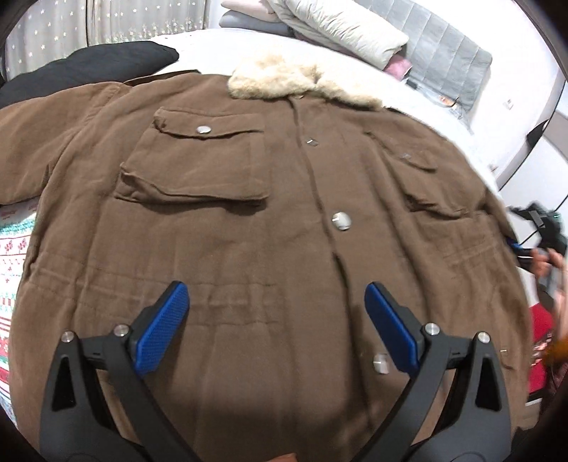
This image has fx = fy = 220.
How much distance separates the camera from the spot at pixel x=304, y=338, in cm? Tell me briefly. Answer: In camera coordinates, the spot at pixel x=304, y=338 has a depth of 11.4 cm.
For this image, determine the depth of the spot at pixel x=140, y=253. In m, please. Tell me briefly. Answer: The spot at pixel x=140, y=253 sits 0.124 m from the camera.
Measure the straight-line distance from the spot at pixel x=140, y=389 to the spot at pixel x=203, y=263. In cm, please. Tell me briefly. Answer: Straight-line distance, the spot at pixel x=140, y=389 to the spot at pixel x=203, y=263: 9.2 cm.
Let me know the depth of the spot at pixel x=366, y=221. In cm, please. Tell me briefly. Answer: The camera sees the spot at pixel x=366, y=221 at a depth of 17.0 cm.
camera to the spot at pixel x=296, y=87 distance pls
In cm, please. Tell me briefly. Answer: From where the picture was taken, the spot at pixel x=296, y=87 is about 28.8 cm away.
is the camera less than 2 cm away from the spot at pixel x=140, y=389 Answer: no
